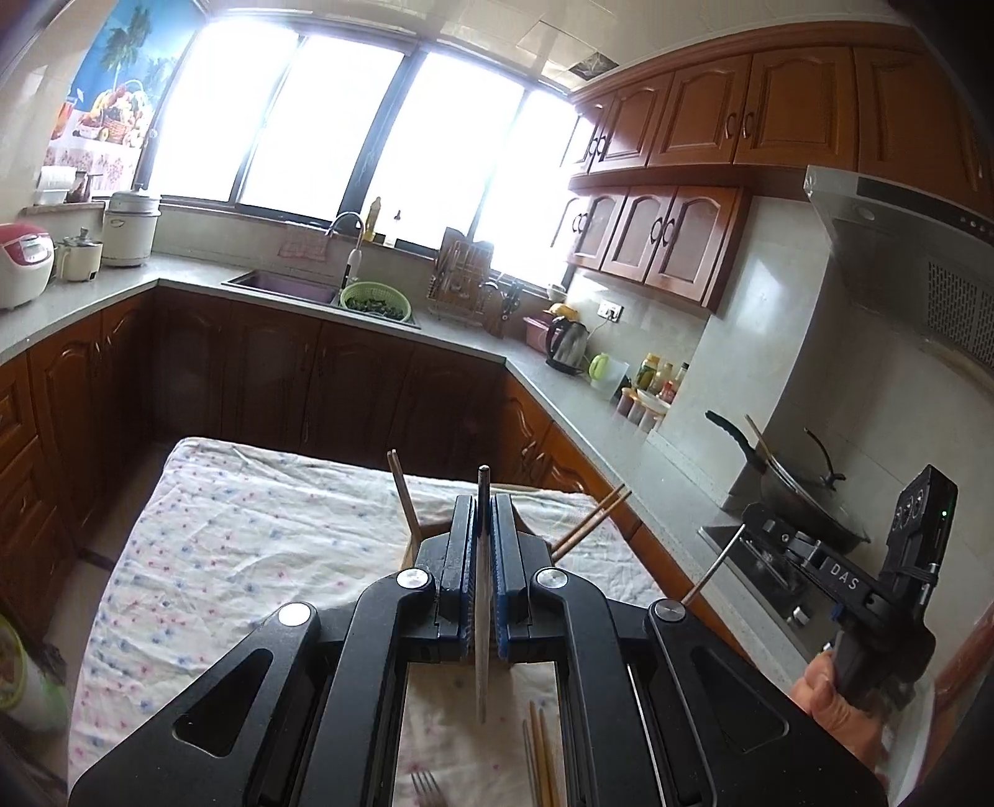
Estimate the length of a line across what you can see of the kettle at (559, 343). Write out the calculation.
Physical span ≈ 17.8 cm
Opposite edges: (546, 340), (585, 349)
Span in the image = √((585 − 546)² + (349 − 340)²) = 40 px
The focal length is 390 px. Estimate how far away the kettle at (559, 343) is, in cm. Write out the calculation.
Depth = focal length × physical span / span in the image = 390 × 17.8 / 40 = 173.6 cm
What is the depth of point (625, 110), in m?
1.21
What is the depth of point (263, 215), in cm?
158.5
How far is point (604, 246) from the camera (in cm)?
146.1
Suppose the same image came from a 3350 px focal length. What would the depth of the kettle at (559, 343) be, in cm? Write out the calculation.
Depth = focal length × physical span / span in the image = 3350 × 17.8 / 40 = 1490.8 cm
